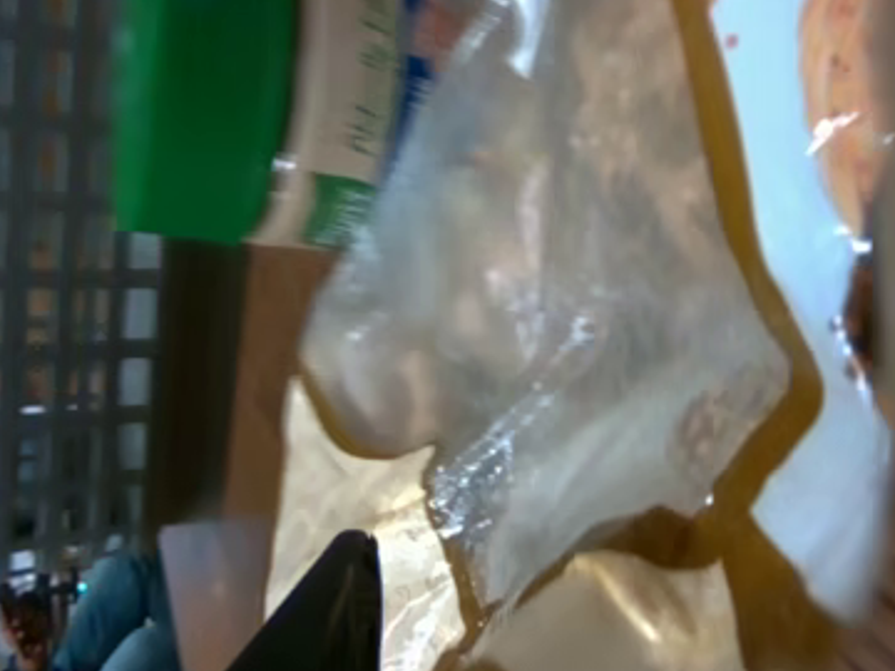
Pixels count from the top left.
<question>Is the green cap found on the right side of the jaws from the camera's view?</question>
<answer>no</answer>
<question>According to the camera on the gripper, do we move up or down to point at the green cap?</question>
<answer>up</answer>
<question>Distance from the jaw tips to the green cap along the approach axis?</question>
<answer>85 millimetres</answer>
